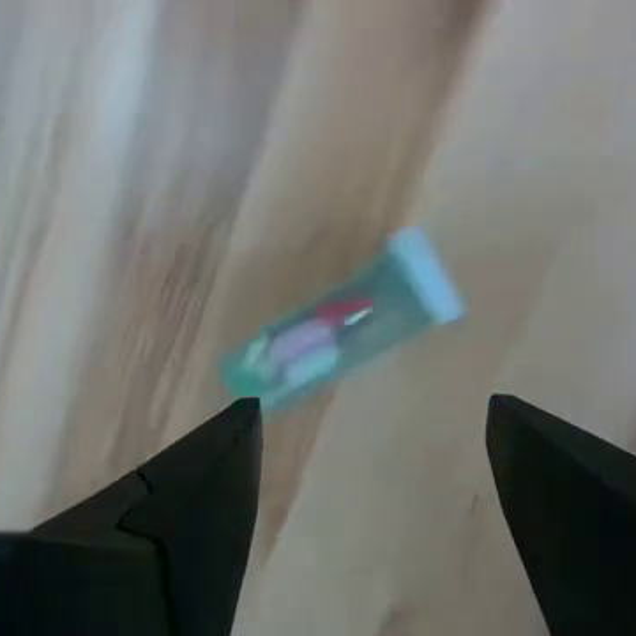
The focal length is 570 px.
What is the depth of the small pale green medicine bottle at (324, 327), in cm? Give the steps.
Physical size ~ 7.1 cm
Endpoints: (225, 378), (442, 267)
Apparent size = sqrt((442 - 225)**2 + (378 - 267)**2) = 244 px
Depth = focal length * physical size / apparent size = 570 * 7.1 / 244 = 16.6 cm
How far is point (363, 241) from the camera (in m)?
0.16
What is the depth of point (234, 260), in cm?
16.3
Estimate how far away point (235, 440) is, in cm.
8.5
